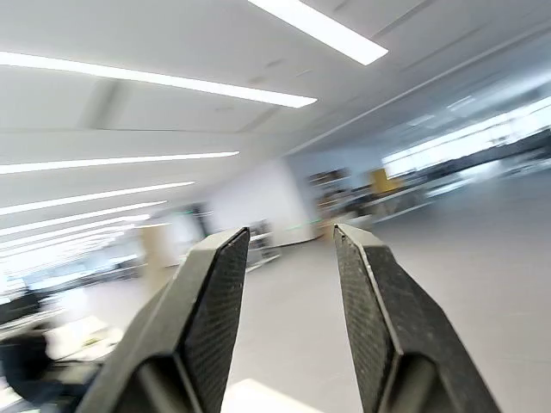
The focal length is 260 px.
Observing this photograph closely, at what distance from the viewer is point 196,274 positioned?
65 millimetres

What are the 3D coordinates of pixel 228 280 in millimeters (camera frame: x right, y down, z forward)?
(-17, 18, 74)

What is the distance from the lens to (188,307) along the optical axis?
2.34 inches

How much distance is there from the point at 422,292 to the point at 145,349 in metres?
0.06

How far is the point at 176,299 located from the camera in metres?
0.06

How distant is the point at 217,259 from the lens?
69 mm

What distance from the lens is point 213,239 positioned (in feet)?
0.26

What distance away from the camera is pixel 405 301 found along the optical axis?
0.06 m

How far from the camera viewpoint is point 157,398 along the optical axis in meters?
0.05

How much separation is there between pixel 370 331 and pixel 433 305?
0.02 m

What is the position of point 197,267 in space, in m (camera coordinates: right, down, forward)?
(-0.023, 0.012, 0.067)

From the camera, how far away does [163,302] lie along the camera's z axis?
0.200ft

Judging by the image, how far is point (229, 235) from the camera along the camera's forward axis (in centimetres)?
8.1

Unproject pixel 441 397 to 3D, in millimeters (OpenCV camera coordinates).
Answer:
(28, 33, 48)
